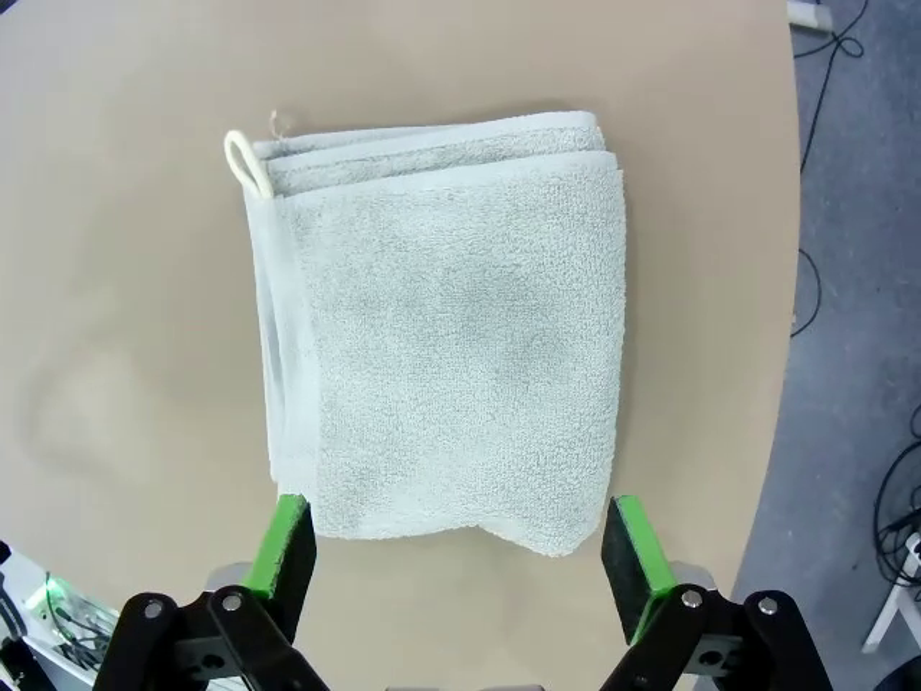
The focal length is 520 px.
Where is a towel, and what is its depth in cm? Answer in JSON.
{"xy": [448, 331], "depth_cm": 21.7}
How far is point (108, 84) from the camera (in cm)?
24.9
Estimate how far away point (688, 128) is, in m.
0.194
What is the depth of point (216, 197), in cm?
25.0
